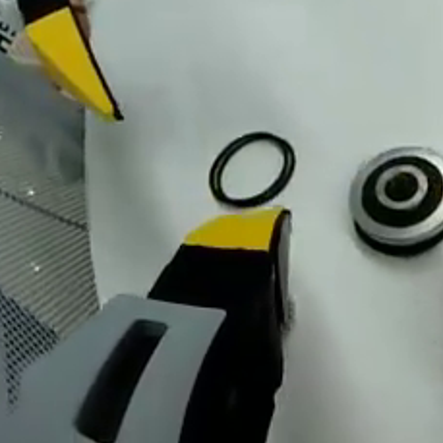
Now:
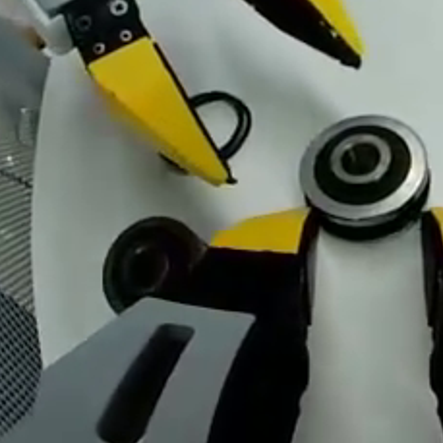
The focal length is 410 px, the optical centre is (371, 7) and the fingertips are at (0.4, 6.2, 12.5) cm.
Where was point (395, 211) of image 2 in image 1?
[433, 230]
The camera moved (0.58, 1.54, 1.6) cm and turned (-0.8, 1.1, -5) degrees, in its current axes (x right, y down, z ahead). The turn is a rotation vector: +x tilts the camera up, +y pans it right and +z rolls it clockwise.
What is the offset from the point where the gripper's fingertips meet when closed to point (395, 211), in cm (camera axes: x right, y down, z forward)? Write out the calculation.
Match in image 1: (433, 230)
Lens distortion: too large to triangulate
Depth by eye ≈ 11.2 cm
Right of the camera ≈ 0.7 cm
Down from the camera ≈ 6.1 cm
From the fingertips = (right, down, depth) - fingertips = (0.7, 6.1, 11.2) - (0.4, 6.2, 12.5) = (0.3, -0.1, -1.3) cm
Between the fingers? yes
